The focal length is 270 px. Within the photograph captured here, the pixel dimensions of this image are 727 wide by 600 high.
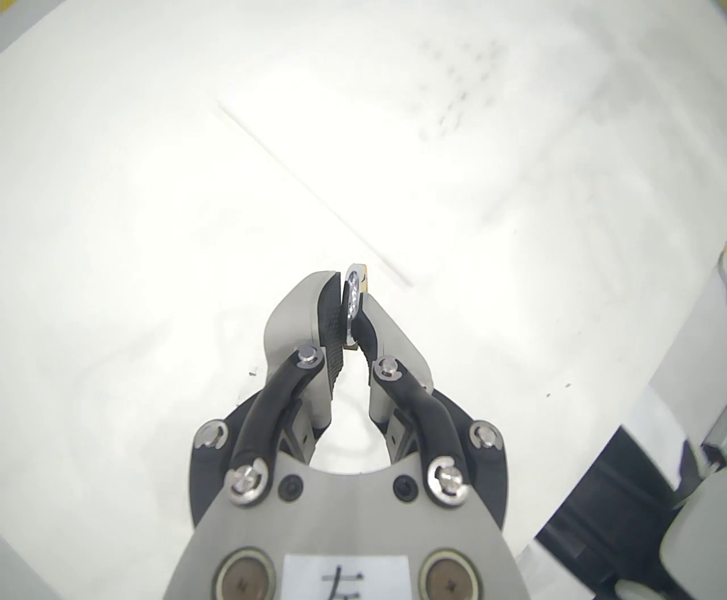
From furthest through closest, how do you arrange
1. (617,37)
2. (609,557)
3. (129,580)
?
(609,557) → (617,37) → (129,580)

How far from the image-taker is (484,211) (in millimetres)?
215

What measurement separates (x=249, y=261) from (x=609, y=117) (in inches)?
13.88

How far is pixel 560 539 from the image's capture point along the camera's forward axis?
0.610 metres

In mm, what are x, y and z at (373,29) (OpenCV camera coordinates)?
(16, -221, 208)

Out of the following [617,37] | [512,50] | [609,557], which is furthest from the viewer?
[609,557]

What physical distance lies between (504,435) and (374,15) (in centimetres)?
35.9

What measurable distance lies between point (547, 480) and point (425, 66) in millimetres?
357

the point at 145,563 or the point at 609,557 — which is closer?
the point at 145,563

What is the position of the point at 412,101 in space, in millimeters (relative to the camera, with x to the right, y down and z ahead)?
(46, -158, 209)

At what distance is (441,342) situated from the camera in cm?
20.9

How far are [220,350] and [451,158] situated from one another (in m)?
0.227

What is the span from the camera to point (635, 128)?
24.0 cm

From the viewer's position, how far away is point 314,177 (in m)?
0.199

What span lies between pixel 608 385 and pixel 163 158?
405mm

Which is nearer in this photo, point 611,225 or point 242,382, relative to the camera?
point 242,382

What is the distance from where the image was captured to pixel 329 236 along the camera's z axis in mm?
200

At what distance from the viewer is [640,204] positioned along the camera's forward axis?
238 millimetres

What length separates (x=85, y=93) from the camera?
18.1 cm

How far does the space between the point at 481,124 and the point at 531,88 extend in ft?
0.217

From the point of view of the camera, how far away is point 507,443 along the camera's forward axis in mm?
214

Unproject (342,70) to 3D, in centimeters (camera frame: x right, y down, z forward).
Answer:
(-0.9, -18.0, 20.4)

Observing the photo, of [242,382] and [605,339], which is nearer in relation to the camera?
[242,382]
